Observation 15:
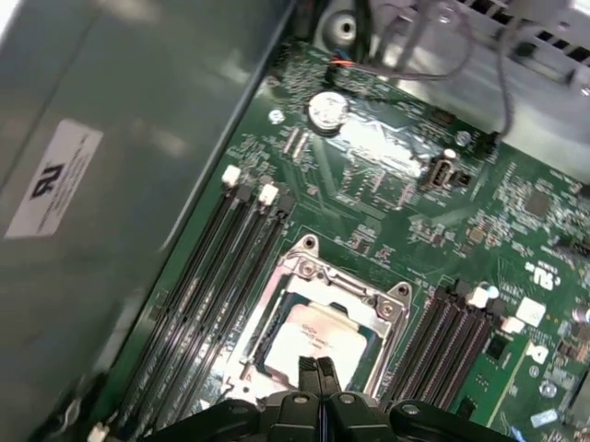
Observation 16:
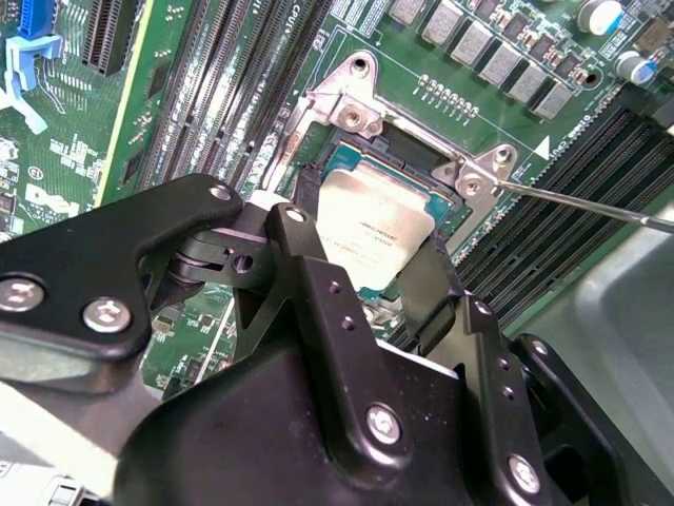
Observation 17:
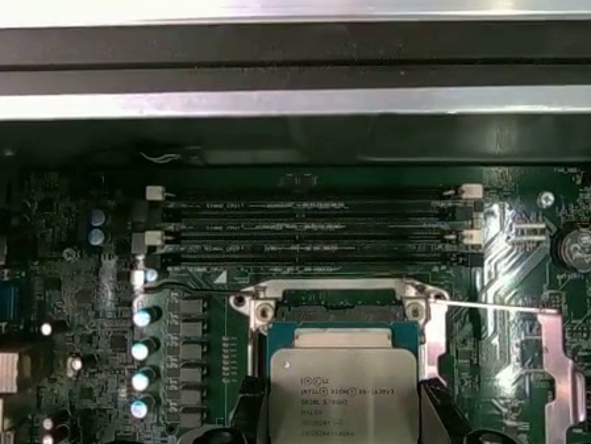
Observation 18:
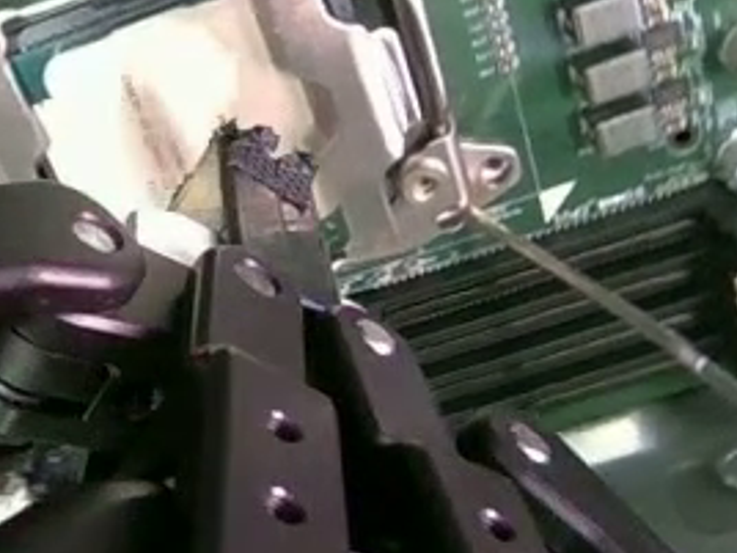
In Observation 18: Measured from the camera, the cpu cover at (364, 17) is 17.9 centimetres away.
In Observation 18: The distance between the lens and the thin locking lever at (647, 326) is 21.6 centimetres.
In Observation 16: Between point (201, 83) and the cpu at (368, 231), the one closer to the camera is point (201, 83).
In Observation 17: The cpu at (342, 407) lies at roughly 15.1 centimetres from the camera.
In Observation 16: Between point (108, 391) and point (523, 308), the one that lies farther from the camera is point (523, 308).
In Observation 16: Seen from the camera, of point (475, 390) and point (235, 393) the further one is point (475, 390).
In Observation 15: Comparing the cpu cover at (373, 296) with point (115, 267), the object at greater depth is the cpu cover at (373, 296).
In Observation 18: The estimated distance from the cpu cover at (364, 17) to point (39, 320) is 9.5 centimetres.
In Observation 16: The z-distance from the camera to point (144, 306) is 6.7 centimetres.
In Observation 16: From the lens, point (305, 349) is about 7.5 centimetres away.
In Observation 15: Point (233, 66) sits 15.9 centimetres from the camera.
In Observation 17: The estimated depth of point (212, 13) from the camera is 27.5 centimetres.
